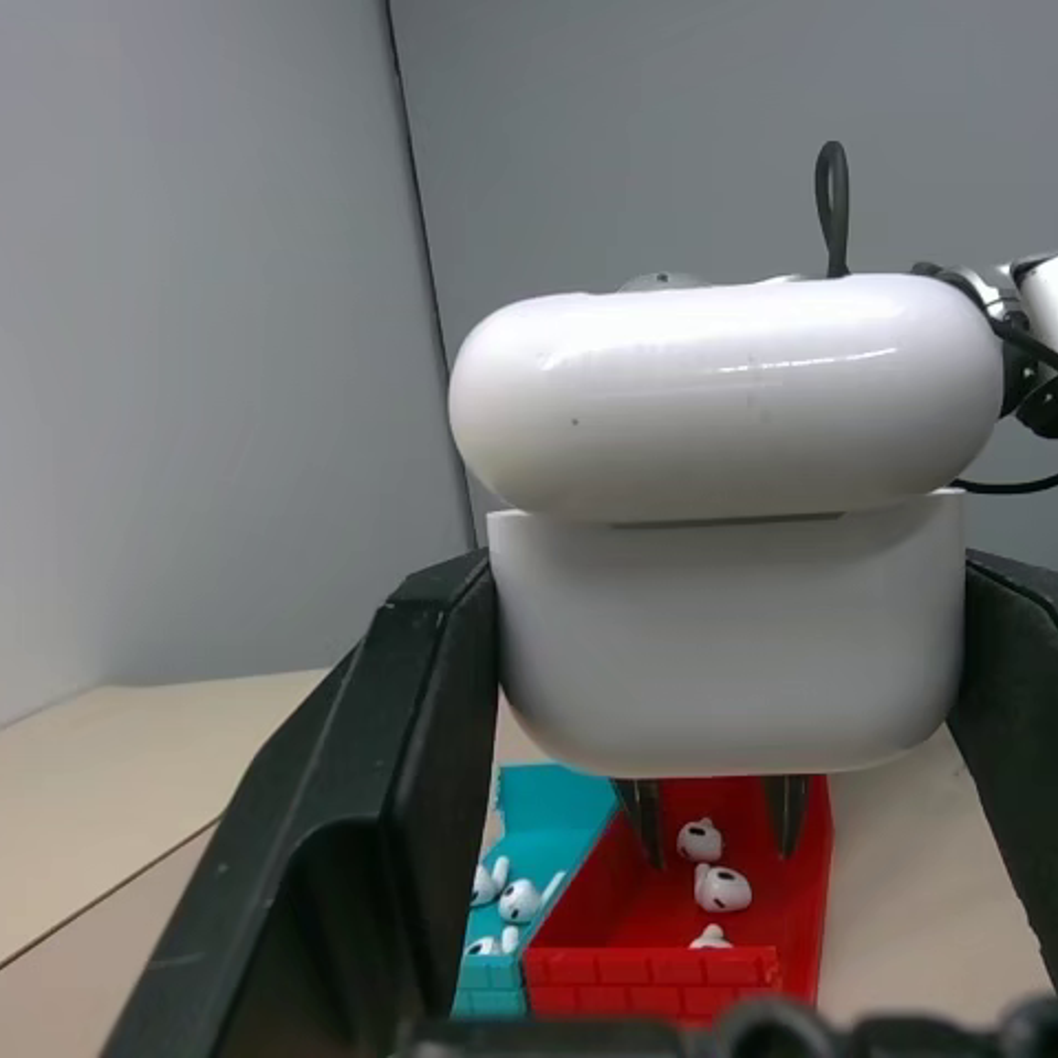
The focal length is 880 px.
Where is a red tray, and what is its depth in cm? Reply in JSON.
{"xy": [609, 953], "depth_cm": 21.9}
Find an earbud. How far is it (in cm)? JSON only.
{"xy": [721, 891], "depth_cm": 28.6}
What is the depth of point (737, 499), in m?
0.079
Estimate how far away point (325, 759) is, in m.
0.064
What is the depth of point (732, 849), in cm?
32.9
